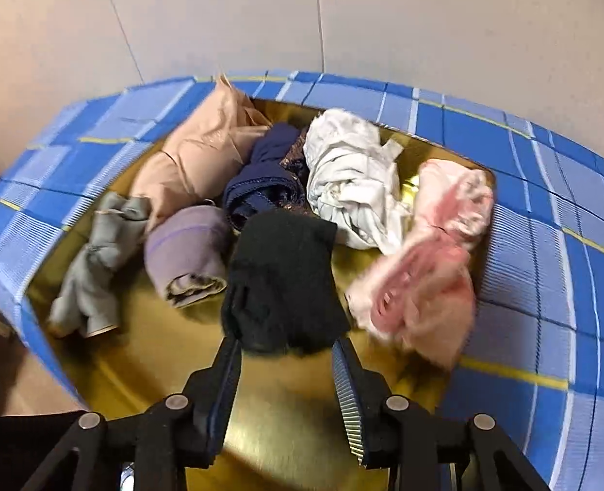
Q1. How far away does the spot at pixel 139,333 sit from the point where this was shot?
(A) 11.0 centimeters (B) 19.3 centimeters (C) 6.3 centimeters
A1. (B)

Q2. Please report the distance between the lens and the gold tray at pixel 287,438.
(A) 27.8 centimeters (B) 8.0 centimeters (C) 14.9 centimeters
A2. (C)

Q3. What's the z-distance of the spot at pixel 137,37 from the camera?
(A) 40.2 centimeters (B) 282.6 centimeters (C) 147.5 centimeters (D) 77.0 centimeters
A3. (A)

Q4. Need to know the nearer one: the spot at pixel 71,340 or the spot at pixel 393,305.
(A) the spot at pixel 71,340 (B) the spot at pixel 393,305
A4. (B)

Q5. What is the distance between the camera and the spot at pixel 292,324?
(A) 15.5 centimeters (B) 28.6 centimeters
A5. (A)

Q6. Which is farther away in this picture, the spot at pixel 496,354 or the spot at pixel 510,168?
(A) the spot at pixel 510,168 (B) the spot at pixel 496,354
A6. (A)

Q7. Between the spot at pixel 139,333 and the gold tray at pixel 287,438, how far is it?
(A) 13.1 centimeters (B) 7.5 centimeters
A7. (A)

